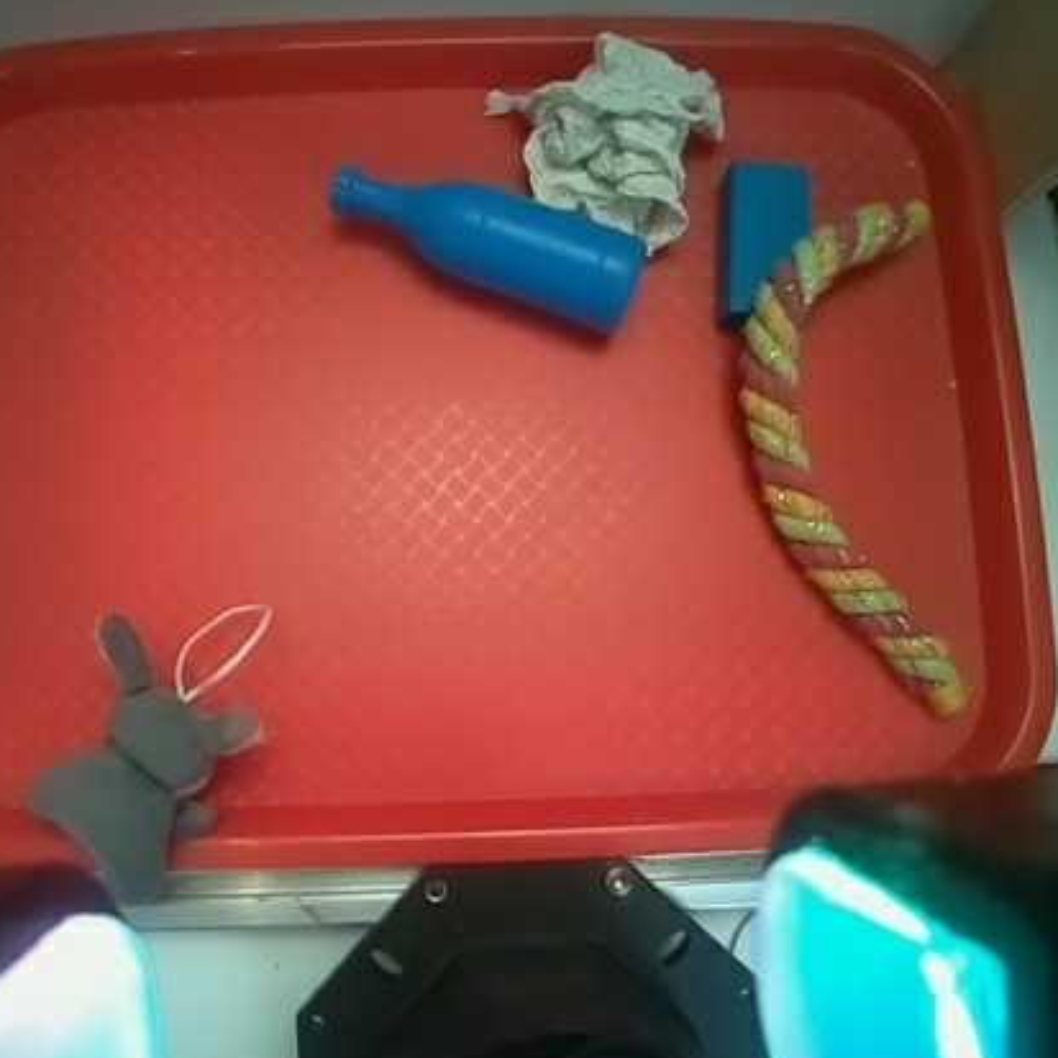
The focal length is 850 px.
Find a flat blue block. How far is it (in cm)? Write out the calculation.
Position in the image: (762, 239)
Endpoints: (721, 244), (792, 244)
Apparent size = 792 − 721 = 71 px
Actual size ≈ 2.5 cm
Depth = focal length × actual size ÷ apparent size = 850 × 2.5 ÷ 71 = 29.9 cm
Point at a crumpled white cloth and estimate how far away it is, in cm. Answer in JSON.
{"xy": [613, 124], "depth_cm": 27.6}
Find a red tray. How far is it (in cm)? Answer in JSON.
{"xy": [21, 298], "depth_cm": 29.9}
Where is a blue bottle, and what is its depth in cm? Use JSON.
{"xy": [500, 247], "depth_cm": 27.1}
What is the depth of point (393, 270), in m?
0.30
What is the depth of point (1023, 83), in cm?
26.8
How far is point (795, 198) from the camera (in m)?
0.29
